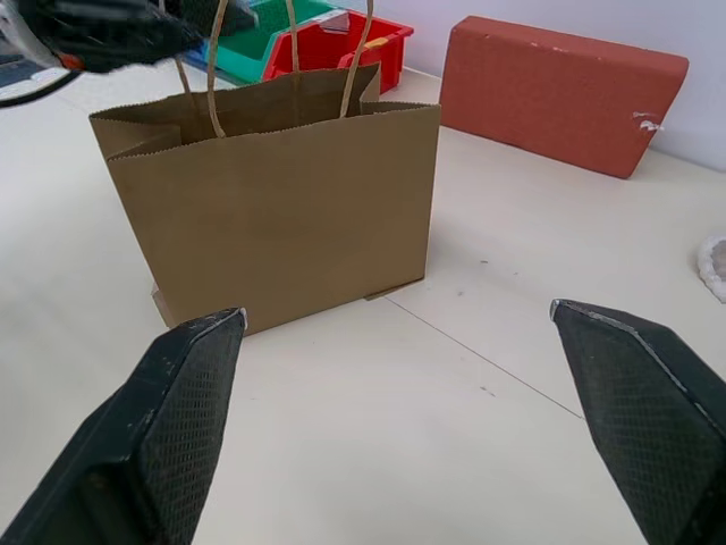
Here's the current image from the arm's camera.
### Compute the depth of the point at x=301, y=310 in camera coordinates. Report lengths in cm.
The depth of the point at x=301, y=310 is 33.9 cm.

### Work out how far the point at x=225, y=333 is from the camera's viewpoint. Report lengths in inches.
Along the camera's viewing axis, the point at x=225, y=333 is 3.5 in out.

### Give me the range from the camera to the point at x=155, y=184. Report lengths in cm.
The point at x=155, y=184 is at a depth of 24.4 cm.

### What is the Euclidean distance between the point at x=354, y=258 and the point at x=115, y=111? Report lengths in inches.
A straight line from the point at x=354, y=258 to the point at x=115, y=111 would be 7.2 in long.

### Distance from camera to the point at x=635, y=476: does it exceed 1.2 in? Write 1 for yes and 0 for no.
1

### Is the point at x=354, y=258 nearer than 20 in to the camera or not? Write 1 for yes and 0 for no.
1

